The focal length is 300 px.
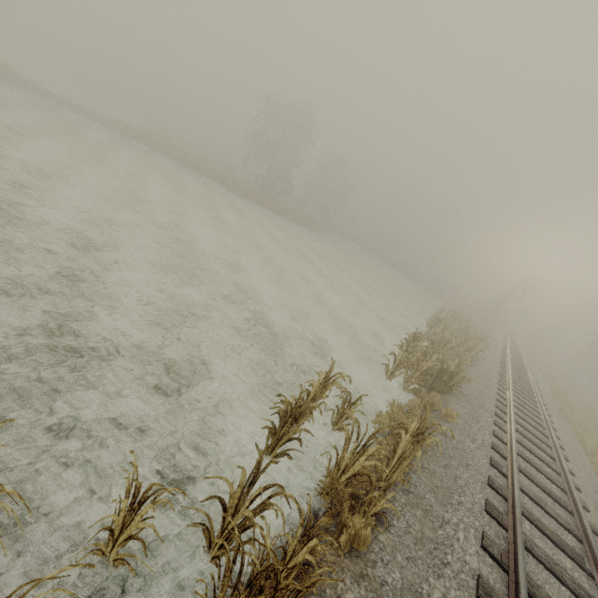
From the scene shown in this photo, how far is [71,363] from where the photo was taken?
491cm

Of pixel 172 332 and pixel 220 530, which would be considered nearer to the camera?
pixel 220 530

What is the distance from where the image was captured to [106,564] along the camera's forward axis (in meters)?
3.07

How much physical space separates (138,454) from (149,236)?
884cm

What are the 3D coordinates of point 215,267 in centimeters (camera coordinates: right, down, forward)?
(-330, -123, 1178)

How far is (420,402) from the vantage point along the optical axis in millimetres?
9430

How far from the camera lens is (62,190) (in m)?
10.6

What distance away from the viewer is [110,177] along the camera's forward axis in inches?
587

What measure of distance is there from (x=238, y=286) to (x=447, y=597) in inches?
379

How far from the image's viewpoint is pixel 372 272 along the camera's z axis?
33969 mm

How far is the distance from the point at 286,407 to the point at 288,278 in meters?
11.0

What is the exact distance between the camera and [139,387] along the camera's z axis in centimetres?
520

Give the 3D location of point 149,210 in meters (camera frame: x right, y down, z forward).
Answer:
(-6.82, -4.04, 13.69)

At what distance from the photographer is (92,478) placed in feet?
12.1

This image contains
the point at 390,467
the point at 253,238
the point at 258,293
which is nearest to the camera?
the point at 390,467

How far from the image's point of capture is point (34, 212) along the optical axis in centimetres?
836

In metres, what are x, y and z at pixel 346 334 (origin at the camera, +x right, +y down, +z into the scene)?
(1.99, 1.52, 12.62)

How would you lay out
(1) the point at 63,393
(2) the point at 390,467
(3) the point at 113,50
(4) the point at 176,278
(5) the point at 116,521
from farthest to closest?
1. (3) the point at 113,50
2. (4) the point at 176,278
3. (2) the point at 390,467
4. (1) the point at 63,393
5. (5) the point at 116,521

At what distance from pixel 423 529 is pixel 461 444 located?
373 centimetres

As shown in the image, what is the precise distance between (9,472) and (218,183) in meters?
32.1

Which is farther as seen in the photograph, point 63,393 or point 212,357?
point 212,357

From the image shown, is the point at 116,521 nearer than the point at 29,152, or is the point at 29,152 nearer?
the point at 116,521
